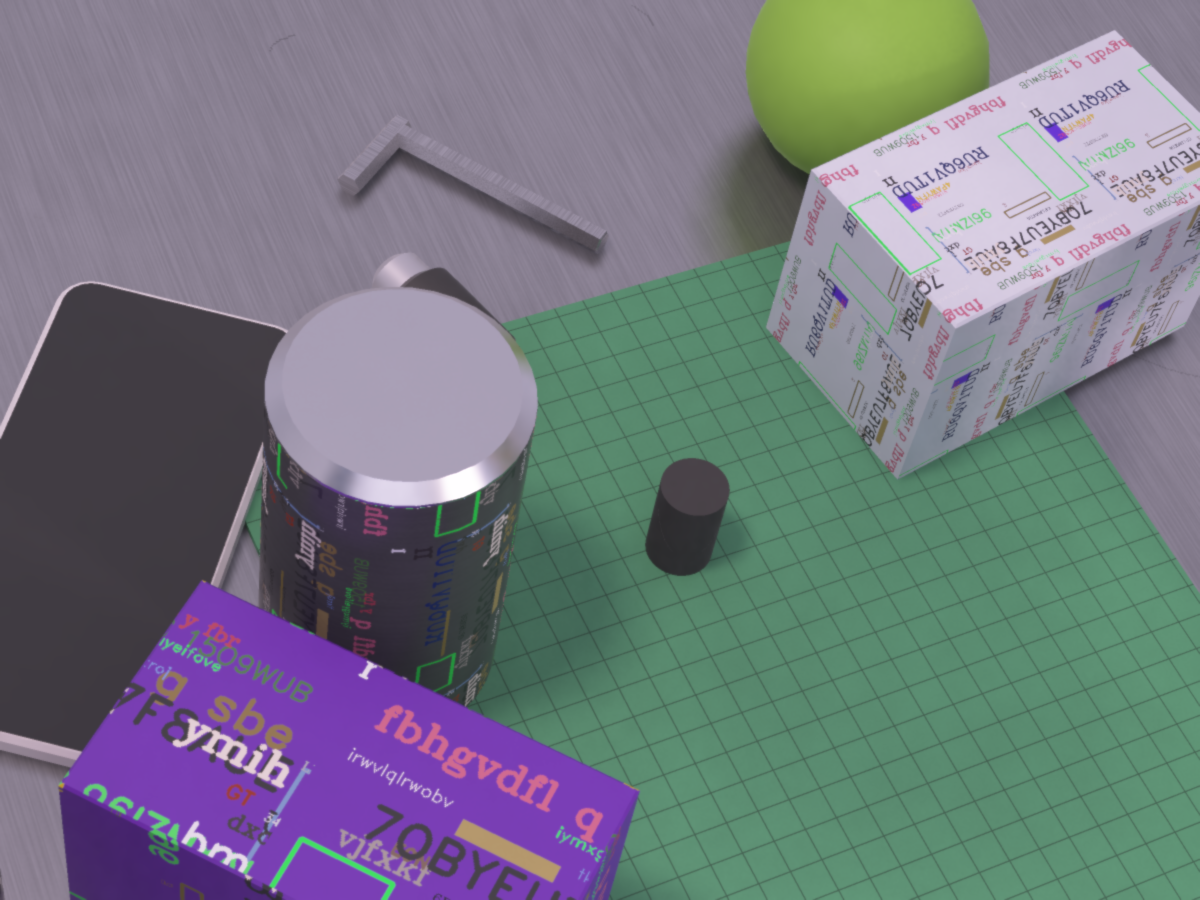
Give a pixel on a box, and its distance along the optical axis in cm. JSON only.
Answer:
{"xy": [995, 251], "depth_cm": 72.0}

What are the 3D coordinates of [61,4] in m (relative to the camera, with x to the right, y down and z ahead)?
(-0.178, -0.147, 0.837)

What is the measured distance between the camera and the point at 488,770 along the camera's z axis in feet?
1.973

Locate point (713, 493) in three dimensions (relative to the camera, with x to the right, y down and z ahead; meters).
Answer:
(0.032, 0.012, 0.713)

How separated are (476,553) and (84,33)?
0.298 m

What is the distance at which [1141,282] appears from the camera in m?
0.761

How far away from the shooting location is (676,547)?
0.721m

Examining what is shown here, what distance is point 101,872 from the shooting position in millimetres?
613

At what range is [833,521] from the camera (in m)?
0.751

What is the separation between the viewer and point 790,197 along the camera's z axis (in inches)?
32.59

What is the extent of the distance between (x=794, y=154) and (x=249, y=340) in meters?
0.185

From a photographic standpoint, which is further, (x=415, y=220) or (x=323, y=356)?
(x=415, y=220)

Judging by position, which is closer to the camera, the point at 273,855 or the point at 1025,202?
the point at 273,855

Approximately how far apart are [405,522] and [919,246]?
0.643ft

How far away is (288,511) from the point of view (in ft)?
2.019

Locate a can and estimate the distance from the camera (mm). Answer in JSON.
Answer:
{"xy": [396, 481], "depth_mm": 592}

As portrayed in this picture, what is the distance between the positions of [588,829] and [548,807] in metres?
0.011

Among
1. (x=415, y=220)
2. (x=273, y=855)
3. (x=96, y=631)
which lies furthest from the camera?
(x=415, y=220)

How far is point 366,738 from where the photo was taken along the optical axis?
602 millimetres
